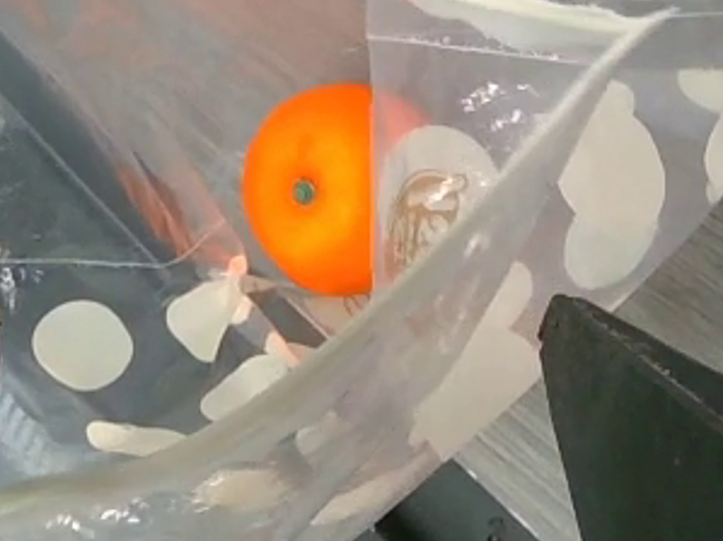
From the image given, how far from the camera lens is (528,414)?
335 mm

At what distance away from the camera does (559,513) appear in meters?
0.328

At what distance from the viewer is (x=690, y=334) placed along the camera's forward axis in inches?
12.06

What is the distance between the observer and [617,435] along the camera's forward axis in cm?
11.9

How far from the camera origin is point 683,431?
0.101m

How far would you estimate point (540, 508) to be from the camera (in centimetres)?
33.1

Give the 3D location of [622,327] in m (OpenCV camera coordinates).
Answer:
(0.034, 0.007, 0.129)

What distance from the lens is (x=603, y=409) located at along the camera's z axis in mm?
124

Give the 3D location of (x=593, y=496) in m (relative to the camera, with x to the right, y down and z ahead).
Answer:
(0.030, 0.029, 0.129)

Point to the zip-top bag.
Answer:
(112,32)

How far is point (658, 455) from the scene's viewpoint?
10.7cm
